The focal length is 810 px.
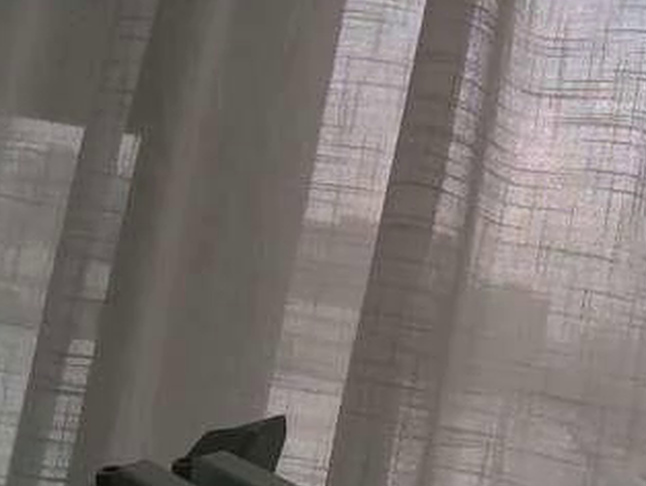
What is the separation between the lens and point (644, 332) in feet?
1.417

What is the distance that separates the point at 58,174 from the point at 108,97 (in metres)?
0.056

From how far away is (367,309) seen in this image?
0.421 m

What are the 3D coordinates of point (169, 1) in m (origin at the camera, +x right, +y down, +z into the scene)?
(-0.091, -0.146, 0.504)

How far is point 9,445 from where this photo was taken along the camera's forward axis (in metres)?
0.503

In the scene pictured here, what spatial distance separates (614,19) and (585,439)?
0.817 ft

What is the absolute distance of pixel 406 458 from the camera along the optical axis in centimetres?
41.9

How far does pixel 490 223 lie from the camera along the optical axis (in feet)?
1.496

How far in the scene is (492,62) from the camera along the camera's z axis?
45.3 cm

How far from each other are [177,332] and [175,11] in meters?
0.193

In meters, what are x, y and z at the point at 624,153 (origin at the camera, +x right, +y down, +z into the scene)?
(0.177, -0.053, 0.454)

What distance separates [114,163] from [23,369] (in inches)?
5.31

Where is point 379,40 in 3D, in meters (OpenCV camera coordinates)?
(0.036, -0.126, 0.504)

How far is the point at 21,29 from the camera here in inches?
20.05

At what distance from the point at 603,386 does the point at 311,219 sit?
19.6 centimetres

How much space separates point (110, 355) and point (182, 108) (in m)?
0.148

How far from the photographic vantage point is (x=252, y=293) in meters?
0.479

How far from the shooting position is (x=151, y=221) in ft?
1.577
